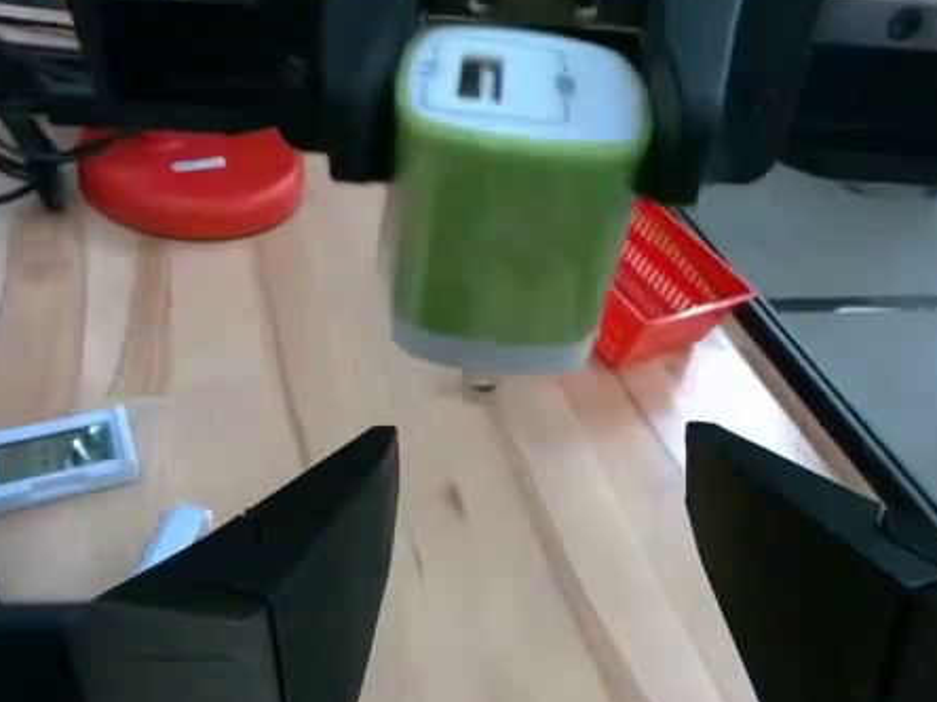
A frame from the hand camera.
Estimate the distance from the camera to the green charger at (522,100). From the viewpoint of this photo, the green charger is 7.1 cm away.
What lateral offset separates the green charger from the gripper's fingertips? The left/right gap between the gripper fingers and the green charger measures 0.7 cm left.
up or down in the picture so the gripper points at the green charger As shown by the wrist cam, the gripper reaches the green charger in aim by moving up.
